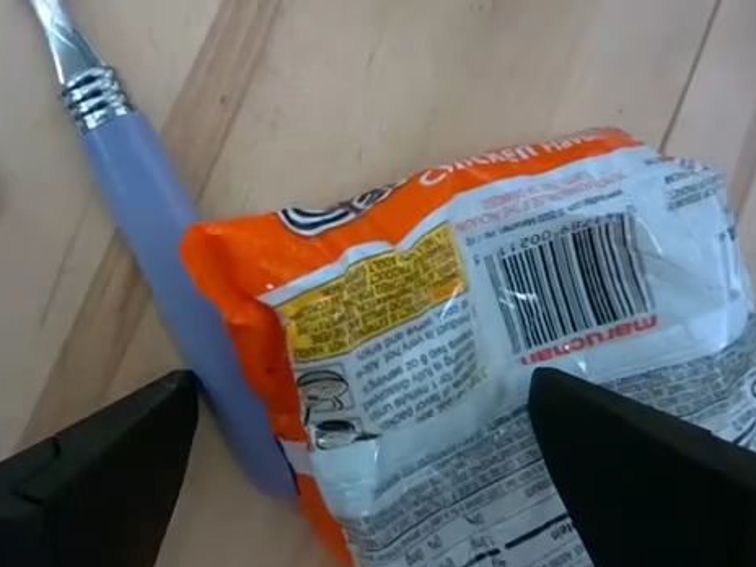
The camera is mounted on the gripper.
Give the end-effector-frame move to the snack bag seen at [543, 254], all three parts. (Unit: metres) Use a full sentence. Answer: To touch the snack bag, the robot must shift its gripper 0.036 metres right, 0.028 metres up and 0.005 metres forward.
